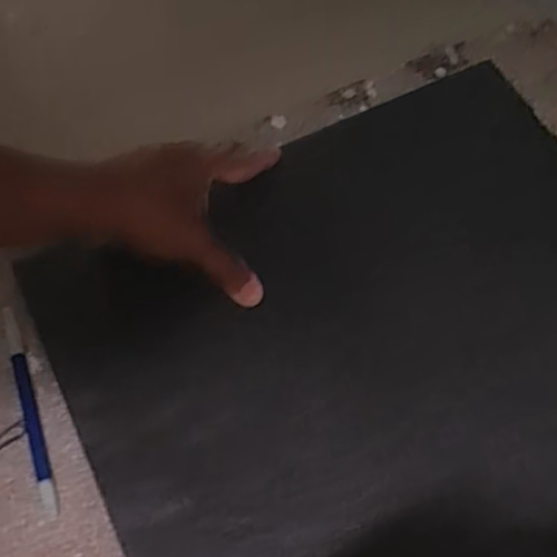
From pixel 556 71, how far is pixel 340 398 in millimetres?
351

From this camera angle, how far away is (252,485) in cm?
39.8

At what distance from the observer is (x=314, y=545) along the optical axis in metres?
0.380

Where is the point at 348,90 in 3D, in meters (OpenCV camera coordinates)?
(0.056, -0.152, 0.548)

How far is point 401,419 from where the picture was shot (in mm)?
420

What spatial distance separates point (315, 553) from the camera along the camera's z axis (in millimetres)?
378

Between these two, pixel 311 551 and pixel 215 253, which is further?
pixel 215 253

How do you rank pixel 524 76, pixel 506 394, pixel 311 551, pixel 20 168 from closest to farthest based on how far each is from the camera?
pixel 20 168, pixel 311 551, pixel 506 394, pixel 524 76

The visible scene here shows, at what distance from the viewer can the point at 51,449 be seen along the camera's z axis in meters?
0.421

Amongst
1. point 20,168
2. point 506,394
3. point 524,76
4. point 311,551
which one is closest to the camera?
point 20,168

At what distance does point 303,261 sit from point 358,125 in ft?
0.413

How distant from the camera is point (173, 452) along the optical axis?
1.325ft

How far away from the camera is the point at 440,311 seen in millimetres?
448

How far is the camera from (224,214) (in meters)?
0.459

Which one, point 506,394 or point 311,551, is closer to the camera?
point 311,551

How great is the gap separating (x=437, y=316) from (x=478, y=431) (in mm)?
78

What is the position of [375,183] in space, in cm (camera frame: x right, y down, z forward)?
(6.9, -6.7, 47.9)

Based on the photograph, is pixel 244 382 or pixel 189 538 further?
pixel 244 382

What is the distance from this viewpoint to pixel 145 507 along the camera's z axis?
0.384 meters

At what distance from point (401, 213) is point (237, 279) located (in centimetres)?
12.5

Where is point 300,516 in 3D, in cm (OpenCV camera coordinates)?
(1.3, 13.8, 39.0)

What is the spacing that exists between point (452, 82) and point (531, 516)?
1.086ft

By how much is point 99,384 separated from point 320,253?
16.8 centimetres
